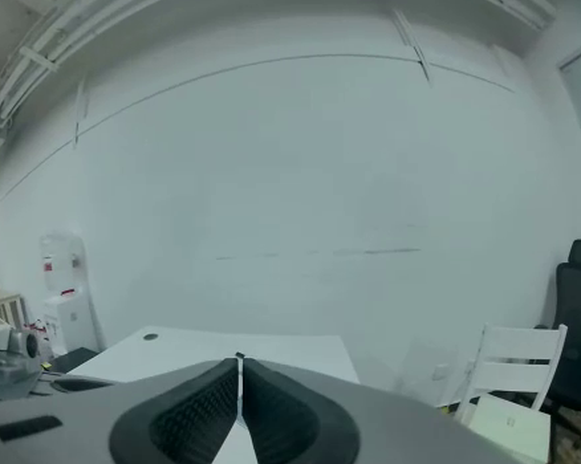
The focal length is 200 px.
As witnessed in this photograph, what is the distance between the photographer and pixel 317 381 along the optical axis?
7.2cm

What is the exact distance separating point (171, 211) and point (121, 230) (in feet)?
1.38

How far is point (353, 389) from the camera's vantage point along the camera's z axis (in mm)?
64

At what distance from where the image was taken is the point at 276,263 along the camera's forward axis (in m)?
0.96

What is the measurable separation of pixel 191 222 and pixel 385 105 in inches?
46.39

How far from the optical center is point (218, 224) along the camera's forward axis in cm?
97.1

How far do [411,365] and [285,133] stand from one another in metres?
1.37

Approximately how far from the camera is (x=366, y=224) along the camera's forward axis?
0.95 meters

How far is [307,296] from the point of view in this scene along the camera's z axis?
0.95m

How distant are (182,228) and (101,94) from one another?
1.42 metres

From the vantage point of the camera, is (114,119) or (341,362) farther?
(114,119)

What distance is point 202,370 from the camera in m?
0.07

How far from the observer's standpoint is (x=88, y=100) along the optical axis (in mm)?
1016

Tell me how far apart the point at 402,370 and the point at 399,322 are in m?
0.30

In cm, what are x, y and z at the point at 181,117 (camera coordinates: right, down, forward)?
(-59.3, -69.4, 99.1)

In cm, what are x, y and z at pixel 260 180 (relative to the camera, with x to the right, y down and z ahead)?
(-13.8, -25.0, 97.0)

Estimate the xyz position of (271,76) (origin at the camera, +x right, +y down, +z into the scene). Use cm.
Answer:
(-6.2, -85.5, 98.5)

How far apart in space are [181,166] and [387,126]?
109.1cm

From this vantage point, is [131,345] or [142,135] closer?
[131,345]

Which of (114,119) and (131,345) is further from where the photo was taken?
(114,119)

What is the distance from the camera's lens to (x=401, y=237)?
3.101ft
